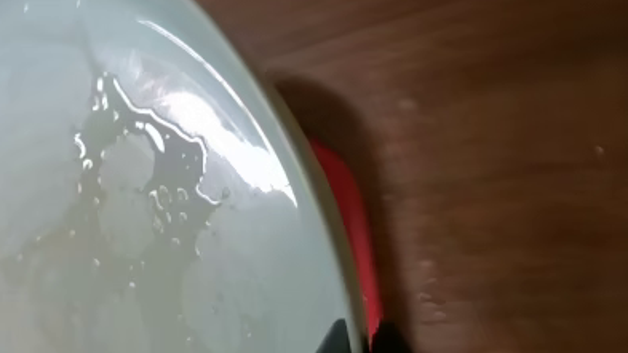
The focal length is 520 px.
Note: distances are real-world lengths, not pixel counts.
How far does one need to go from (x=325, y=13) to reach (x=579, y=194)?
17.6 centimetres

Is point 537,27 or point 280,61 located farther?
point 280,61

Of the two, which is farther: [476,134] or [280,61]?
[280,61]

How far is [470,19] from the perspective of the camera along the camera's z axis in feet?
0.882

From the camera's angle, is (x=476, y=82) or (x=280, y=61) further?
(x=280, y=61)

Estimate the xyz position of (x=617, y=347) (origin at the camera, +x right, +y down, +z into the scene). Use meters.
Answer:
(0.148, 0.083, 0.241)

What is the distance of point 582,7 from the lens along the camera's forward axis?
243 millimetres

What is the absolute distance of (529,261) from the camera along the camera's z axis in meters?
0.259

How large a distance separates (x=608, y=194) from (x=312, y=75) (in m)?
0.176

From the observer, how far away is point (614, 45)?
237 millimetres

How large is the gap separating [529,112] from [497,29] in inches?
1.87

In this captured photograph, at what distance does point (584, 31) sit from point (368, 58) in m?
0.116

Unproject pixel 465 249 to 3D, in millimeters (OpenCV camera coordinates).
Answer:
(82, 39, 274)

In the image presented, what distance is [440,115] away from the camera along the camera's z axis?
0.913ft

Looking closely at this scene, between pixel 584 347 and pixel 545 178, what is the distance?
8.6 centimetres

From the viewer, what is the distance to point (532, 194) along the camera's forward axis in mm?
257

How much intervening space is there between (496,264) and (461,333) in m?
0.043

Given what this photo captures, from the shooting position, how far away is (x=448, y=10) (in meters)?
0.274

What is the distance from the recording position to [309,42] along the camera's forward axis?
1.028 feet

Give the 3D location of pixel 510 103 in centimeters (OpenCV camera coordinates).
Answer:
(10.3, -3.8, 26.1)

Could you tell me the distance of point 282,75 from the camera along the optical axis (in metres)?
0.322
